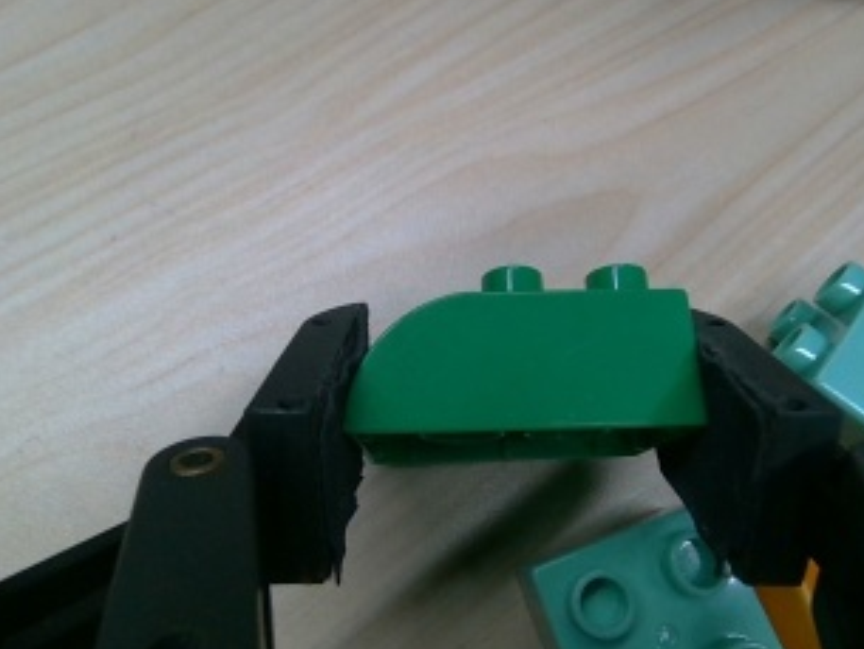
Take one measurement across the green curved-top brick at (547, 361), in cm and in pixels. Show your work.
Real span ≈ 4.4 cm
Edges: (361, 369), (695, 356)
Span in pixels = √((695 − 361)² + (369 − 356)²) = 334 px
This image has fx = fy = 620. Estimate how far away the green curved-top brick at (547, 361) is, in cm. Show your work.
Distance = focal length × real span / span in pixels = 620 × 4.4 / 334 = 8.2 cm
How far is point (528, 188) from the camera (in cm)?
14.1
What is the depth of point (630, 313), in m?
0.082
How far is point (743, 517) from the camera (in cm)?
6.9
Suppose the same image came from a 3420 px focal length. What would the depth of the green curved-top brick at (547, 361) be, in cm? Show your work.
Distance = focal length × real span / span in pixels = 3420 × 4.4 / 334 = 45.1 cm
